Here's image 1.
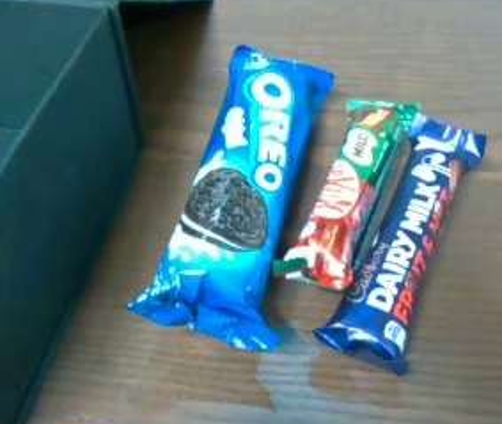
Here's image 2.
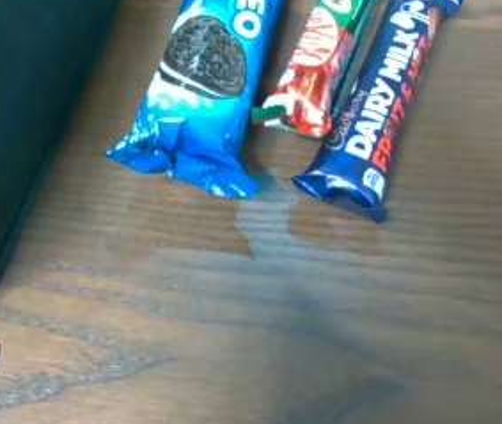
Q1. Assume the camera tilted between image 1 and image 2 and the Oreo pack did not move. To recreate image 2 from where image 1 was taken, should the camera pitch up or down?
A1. Down.

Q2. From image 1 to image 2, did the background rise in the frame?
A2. Yes.

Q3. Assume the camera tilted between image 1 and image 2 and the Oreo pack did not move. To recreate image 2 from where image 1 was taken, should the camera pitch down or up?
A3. Down.

